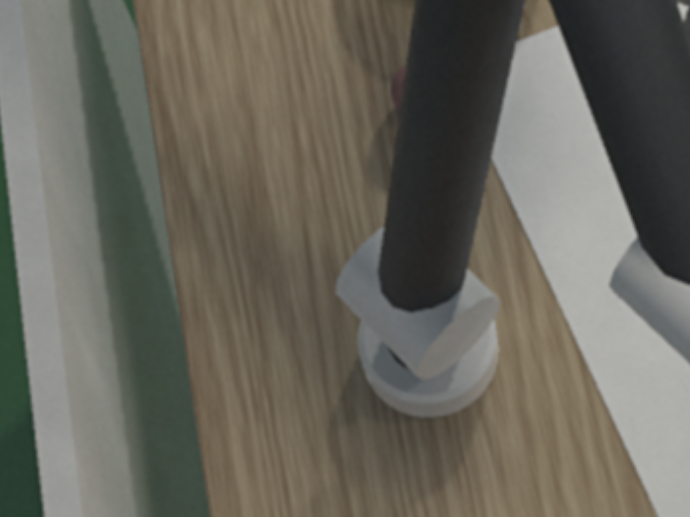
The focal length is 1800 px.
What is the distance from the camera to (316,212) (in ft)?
3.836

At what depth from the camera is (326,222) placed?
3.825ft

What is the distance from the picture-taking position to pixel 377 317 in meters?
1.014

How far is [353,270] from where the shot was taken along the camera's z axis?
3.335 ft

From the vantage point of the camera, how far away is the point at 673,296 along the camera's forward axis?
0.756 m

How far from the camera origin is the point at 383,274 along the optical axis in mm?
991

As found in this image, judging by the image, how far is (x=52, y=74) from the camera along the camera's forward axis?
1.191m
